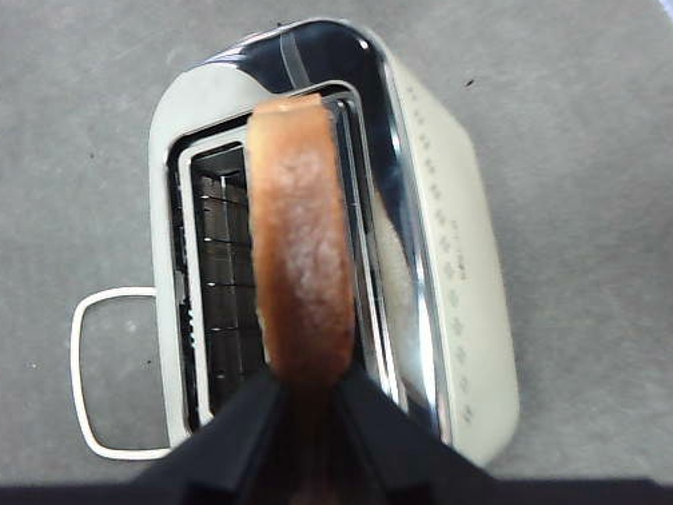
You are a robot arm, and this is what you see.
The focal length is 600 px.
1. How far off is point 478,366 from point 329,90?
Options: 160mm | 77mm
160mm
2. I want to know how far point 174,194 is from the camera.
Options: 1187mm | 340mm | 635mm
340mm
3. What depth does the camera see point 319,32 at?
Options: 481mm | 761mm | 304mm
304mm
4. how much further is point 329,90 than point 409,501 from the cam
Options: 109mm | 225mm
225mm
5. What's the camera's distance to point 528,295?
Options: 759mm | 1363mm | 423mm
423mm
